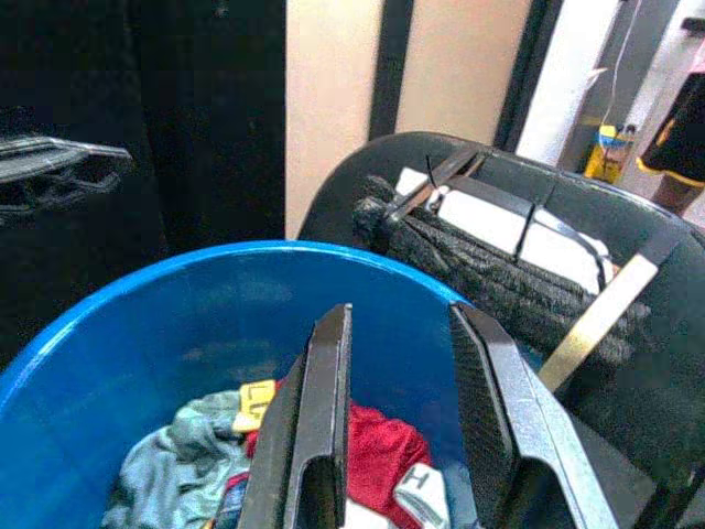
The segment joining the surface at (259, 249) and the small yellow tag located at (256, 403) has a length of 15.1 cm.
The depth of the small yellow tag located at (256, 403) is 41.5 cm.
The 3D distance between the surface at (470, 44) and the surface at (544, 180) comes to 58.1 cm.
